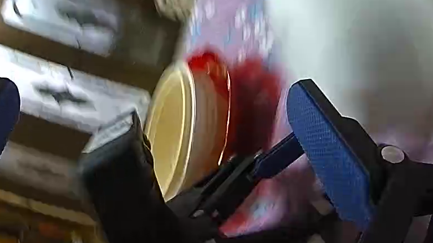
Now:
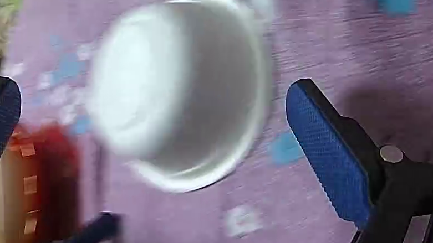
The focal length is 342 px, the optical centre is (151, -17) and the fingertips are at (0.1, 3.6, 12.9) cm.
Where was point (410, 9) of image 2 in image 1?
out of view
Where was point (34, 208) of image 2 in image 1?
[226, 131]
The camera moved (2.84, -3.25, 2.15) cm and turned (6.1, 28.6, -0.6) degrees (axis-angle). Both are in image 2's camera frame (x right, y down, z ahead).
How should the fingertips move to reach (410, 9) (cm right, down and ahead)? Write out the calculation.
Same point in image 1: out of view, so can't triangulate
Estimated depth ~ 12.0 cm
Right of the camera ~ 11.6 cm
Down from the camera ~ 1.2 cm
Offset = (right, down, depth) - fingertips = (11.6, 1.2, 12.0) - (0.1, 3.6, 12.9) = (11.5, -2.4, -0.9) cm
Between the fingers? no
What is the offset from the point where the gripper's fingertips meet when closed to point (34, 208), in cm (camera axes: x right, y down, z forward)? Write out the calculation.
Same point in image 1: (226, 131)
Lens distortion: too large to triangulate
Estimated depth ~ 22.8 cm
Right of the camera ~ -9.8 cm
Down from the camera ~ 18.9 cm
Offset = (right, down, depth) - fingertips = (-9.8, 18.9, 22.8) - (0.1, 3.6, 12.9) = (-9.9, 15.3, 9.9) cm
Between the fingers? no
